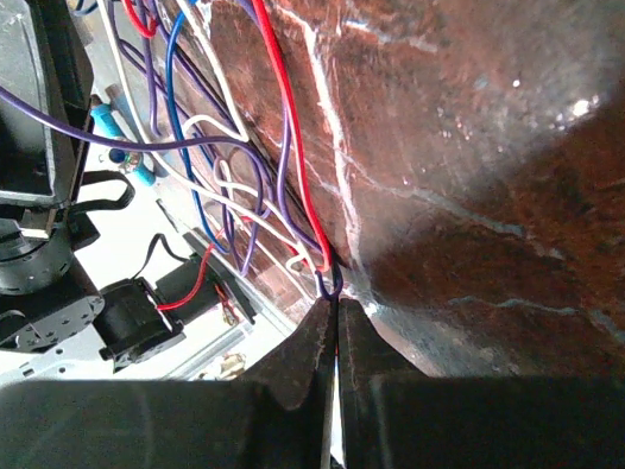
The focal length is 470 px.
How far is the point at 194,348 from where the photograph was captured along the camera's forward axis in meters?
0.863

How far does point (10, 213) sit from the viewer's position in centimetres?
22.1

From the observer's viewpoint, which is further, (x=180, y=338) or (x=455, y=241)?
(x=180, y=338)

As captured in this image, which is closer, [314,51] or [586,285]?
[586,285]

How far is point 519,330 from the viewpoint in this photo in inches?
3.27

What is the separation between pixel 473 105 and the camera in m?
0.062

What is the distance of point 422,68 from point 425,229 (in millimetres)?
35

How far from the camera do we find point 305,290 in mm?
225

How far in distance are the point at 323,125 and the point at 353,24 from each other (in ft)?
0.102

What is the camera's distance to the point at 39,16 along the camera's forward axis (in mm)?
153

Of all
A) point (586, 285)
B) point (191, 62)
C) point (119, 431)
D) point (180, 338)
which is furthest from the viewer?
point (180, 338)

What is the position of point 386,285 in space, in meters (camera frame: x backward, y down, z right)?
(-0.126, 0.014, 0.020)

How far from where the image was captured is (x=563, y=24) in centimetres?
4.5

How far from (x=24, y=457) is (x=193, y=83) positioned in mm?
160

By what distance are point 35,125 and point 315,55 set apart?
13.3 centimetres

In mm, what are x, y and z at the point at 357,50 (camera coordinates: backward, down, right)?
(-77, -30, 7)

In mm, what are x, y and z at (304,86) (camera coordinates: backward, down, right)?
(-100, -31, -2)

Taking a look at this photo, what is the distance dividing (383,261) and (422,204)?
0.113 ft

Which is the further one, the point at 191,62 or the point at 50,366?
the point at 50,366

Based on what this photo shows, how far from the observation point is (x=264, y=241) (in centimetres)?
24.0

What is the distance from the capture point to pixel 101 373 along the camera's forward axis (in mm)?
470

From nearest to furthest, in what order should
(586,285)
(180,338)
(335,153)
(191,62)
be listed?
(586,285)
(335,153)
(191,62)
(180,338)

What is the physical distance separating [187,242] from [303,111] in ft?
1.754
